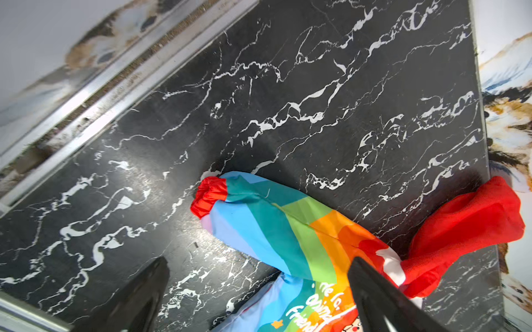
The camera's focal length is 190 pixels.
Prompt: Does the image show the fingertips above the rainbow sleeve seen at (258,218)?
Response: No.

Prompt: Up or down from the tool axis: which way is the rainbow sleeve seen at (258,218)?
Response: For pointing at the rainbow sleeve seen at (258,218), the required vertical shift in the gripper's frame is down.

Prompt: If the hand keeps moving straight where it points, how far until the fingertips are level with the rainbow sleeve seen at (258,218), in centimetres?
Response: The remaining forward travel before the fingers are even with the rainbow sleeve seen at (258,218) is 10.5 centimetres.

